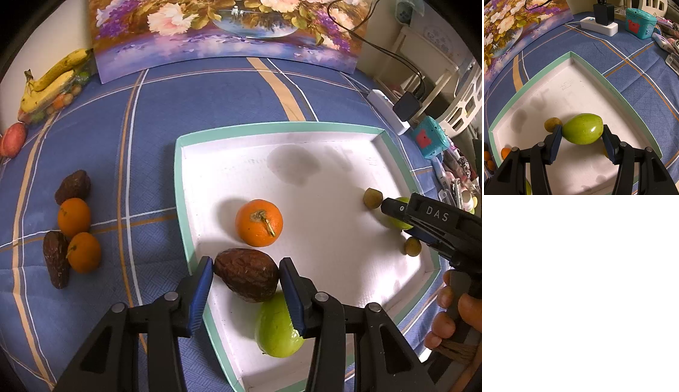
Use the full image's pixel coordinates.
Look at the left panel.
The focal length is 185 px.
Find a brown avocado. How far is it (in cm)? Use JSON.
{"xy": [247, 273], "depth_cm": 10.8}
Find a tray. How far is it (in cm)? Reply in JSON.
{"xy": [181, 193], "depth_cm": 13.2}
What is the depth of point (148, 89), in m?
0.21
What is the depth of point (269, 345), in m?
0.10
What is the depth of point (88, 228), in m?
0.13
